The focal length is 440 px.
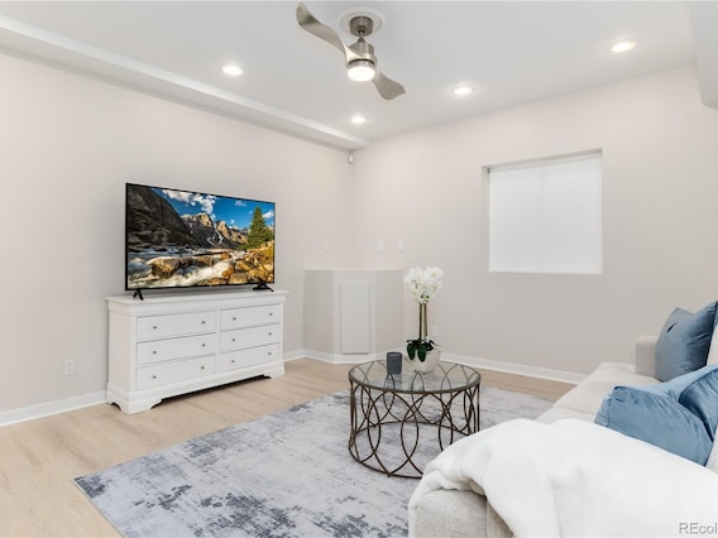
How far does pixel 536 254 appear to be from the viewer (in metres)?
4.41

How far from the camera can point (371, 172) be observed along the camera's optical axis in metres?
5.52

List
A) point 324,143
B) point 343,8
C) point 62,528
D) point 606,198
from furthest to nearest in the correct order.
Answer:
point 324,143
point 606,198
point 343,8
point 62,528

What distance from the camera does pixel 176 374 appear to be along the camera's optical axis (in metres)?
3.47

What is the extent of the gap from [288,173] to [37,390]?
9.96 feet

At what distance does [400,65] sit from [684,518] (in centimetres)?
339

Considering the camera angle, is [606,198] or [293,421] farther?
[606,198]

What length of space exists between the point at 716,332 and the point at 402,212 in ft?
11.8

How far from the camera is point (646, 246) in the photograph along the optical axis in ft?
12.1

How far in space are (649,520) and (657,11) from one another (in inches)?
122

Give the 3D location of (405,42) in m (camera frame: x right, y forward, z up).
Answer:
(0.32, 3.11, 1.59)

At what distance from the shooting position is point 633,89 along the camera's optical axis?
12.2ft

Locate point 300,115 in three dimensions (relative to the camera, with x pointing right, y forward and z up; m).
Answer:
(-0.61, 4.61, 1.60)

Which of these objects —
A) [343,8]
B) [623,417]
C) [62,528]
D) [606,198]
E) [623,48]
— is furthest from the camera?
[606,198]

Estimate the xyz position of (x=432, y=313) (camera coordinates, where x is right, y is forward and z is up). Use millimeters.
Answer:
(828, 4992, -503)

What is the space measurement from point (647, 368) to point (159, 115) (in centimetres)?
409

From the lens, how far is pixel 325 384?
3.99 metres

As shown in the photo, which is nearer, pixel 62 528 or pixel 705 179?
pixel 62 528

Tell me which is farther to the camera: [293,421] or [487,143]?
[487,143]

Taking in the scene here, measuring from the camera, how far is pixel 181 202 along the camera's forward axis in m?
3.69

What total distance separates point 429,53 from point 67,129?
2735 mm

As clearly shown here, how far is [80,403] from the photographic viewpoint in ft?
10.9

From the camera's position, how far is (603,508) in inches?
30.6
